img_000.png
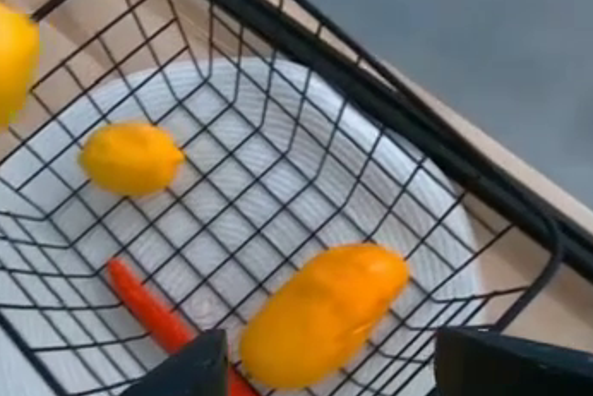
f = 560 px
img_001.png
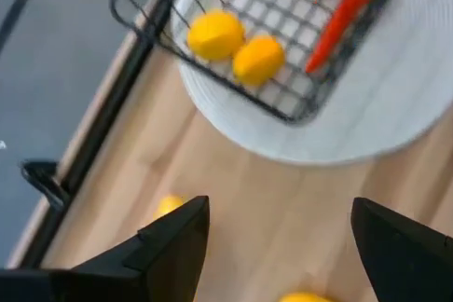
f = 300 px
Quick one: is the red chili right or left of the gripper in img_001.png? right
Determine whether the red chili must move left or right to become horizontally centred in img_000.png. right
